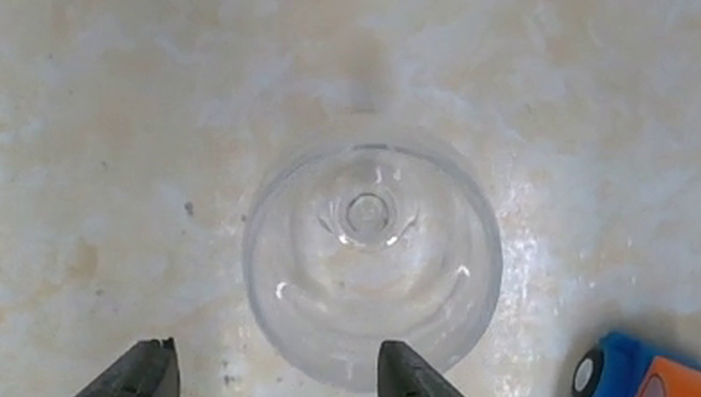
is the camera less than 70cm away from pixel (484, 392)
yep
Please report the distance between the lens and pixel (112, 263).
35.9cm
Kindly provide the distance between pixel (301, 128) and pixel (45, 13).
12.7cm
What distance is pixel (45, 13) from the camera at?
34.9cm
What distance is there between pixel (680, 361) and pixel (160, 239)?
23.6cm
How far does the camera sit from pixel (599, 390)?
33.2cm
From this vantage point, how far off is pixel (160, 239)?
35.8cm
